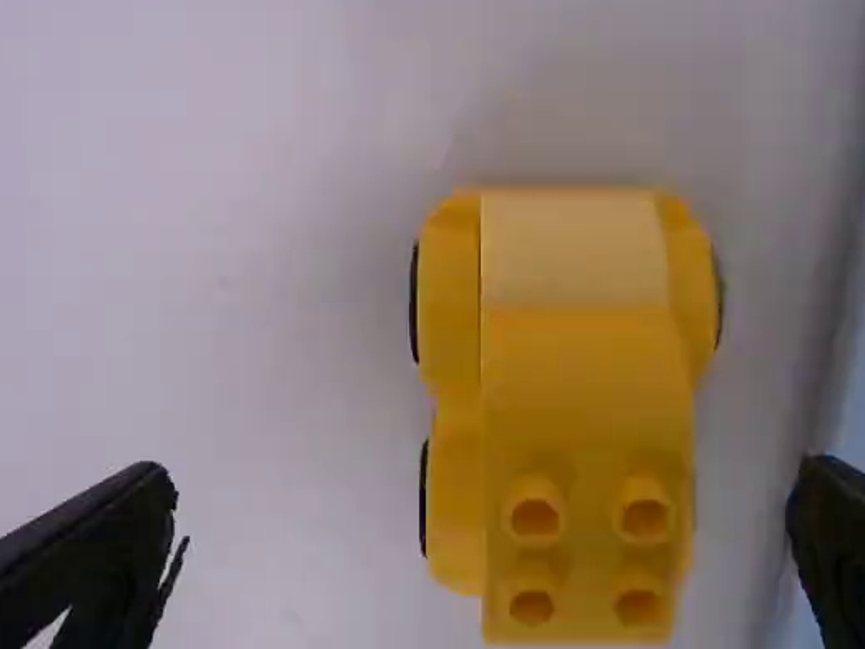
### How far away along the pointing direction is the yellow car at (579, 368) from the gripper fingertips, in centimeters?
About 0.9 cm, forward only.

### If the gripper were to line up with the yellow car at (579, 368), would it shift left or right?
Right!

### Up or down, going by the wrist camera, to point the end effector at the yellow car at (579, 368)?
Up, in the image.

